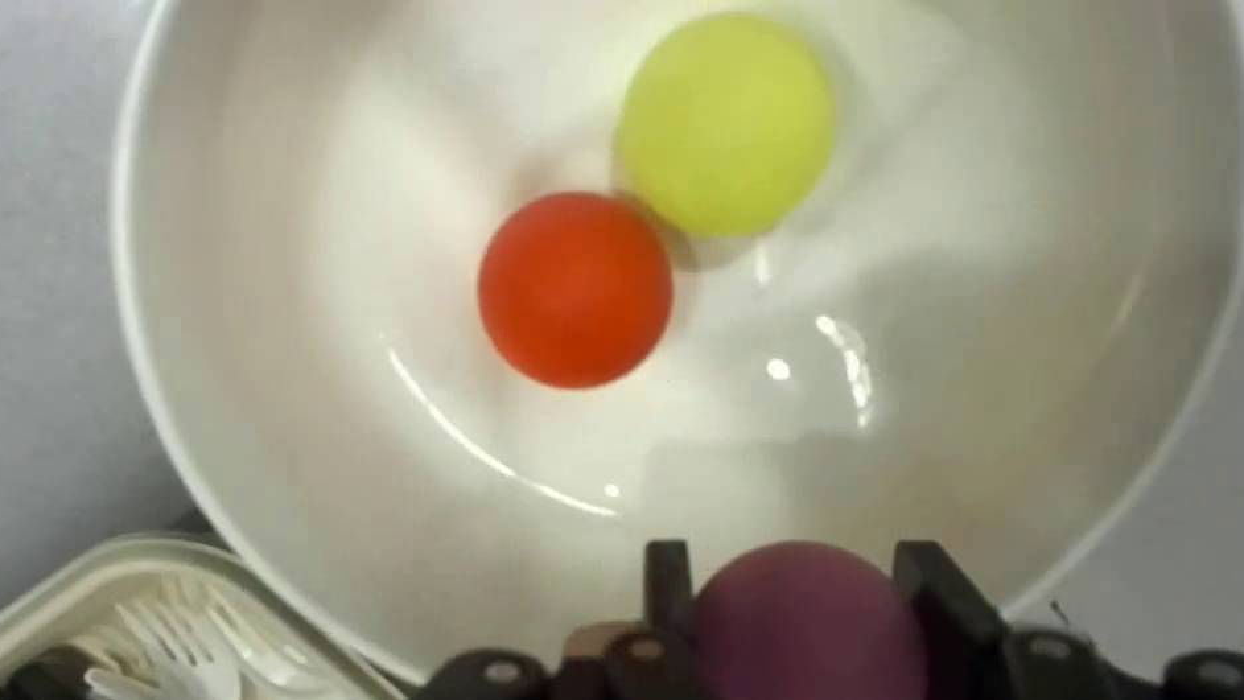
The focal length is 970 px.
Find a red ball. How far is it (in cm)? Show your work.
Pixel: (575, 289)
Edges: (477, 290), (674, 290)
Size in pixels = 674 - 477 = 197 px
Real size ≈ 4.0 cm
Depth = focal length · real size / size in pixels = 970 · 4.0 / 197 = 19.7 cm
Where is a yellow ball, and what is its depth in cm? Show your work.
Pixel: (728, 124)
Edges: (644, 60), (813, 187)
Size in pixels = √((813 - 644)² + (187 - 60)²) = 211 px
Real size ≈ 3.9 cm
Depth = focal length · real size / size in pixels = 970 · 3.9 / 211 = 17.9 cm
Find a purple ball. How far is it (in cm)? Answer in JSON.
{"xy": [808, 668], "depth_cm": 14.0}
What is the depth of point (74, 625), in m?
0.241
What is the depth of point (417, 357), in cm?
20.0
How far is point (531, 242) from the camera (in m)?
0.186
